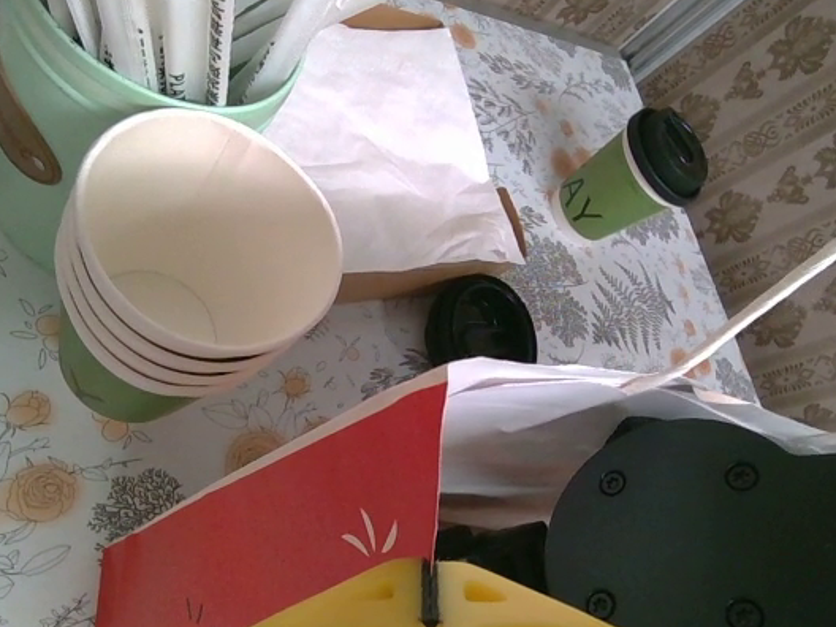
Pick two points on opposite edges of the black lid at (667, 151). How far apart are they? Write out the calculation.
Real size ≈ 8.4 cm
Edges: (640, 111), (696, 195)
Apparent size = sqrt((696 - 640)^2 + (195 - 111)^2) = 101 px
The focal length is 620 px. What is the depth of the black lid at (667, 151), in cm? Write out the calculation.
Distance from the camera = focal length * real size / apparent size = 620 * 8.4 / 101 = 51.6 cm
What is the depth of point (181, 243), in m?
0.27
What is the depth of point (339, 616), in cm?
7.4
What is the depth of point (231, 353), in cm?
19.7
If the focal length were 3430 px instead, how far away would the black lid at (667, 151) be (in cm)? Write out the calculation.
Distance from the camera = focal length * real size / apparent size = 3430 * 8.4 / 101 = 285.3 cm
